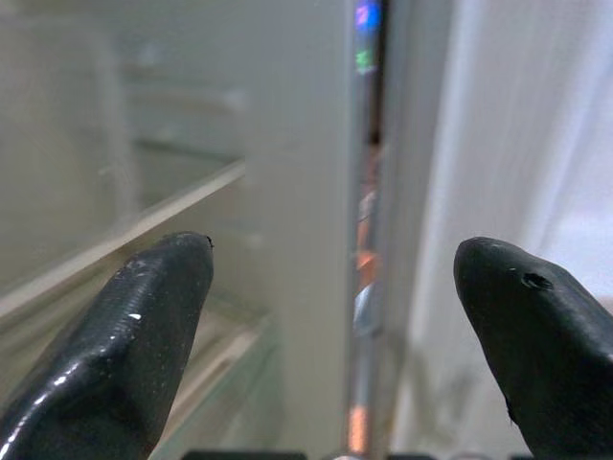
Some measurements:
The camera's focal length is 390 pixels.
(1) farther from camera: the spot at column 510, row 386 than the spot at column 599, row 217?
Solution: No
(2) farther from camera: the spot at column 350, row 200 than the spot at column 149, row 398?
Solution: Yes
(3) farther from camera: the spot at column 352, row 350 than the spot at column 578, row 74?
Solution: Yes
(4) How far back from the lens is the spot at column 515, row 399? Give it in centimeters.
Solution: It's roughly 7.7 cm from the lens.
